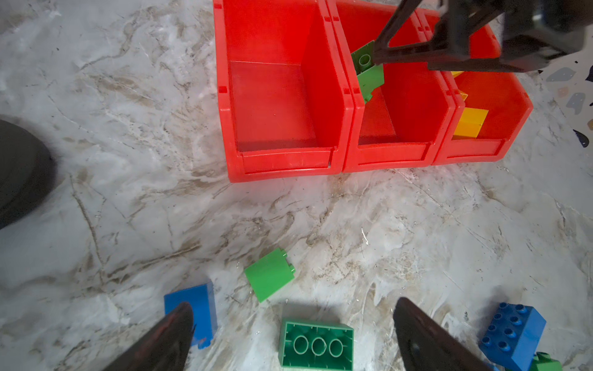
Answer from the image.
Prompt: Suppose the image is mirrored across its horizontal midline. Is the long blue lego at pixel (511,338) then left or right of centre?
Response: Right.

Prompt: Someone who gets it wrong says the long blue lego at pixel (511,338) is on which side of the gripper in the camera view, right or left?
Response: Left.

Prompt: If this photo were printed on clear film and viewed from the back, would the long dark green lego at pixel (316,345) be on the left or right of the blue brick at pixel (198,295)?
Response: Left.

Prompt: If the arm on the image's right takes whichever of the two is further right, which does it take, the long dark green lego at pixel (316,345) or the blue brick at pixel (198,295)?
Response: The long dark green lego.

